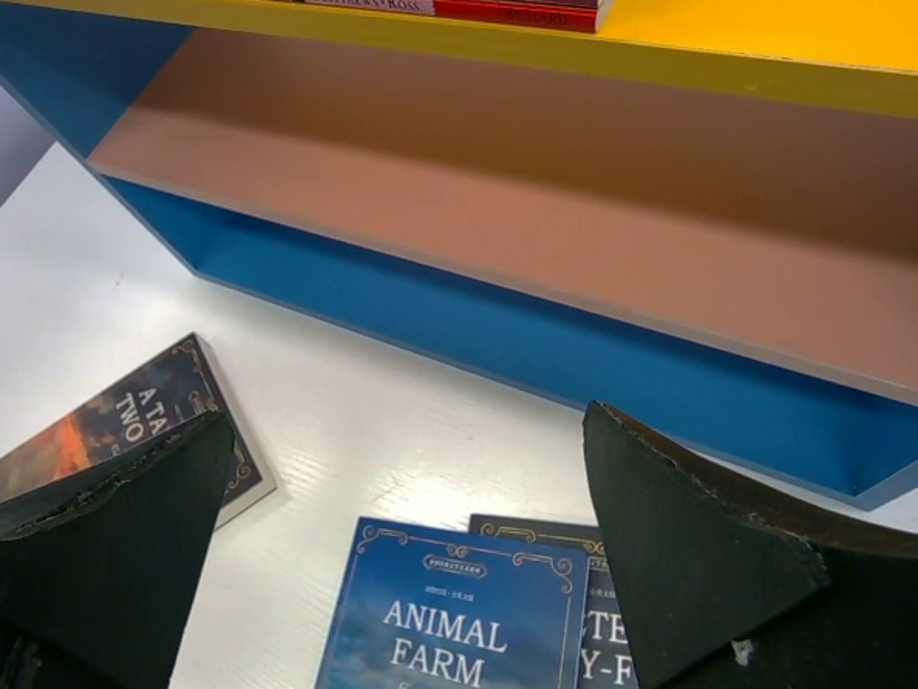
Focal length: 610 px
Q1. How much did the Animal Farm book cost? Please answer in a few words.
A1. Can't tell from the photo.

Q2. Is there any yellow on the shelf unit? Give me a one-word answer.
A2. Yes

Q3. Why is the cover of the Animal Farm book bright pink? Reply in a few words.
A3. It's actually blue, not pink.

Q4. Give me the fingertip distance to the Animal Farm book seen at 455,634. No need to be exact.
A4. Approximately 22 cm.

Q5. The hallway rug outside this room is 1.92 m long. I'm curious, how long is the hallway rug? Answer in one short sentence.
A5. The hallway rug is 1.92 m long.

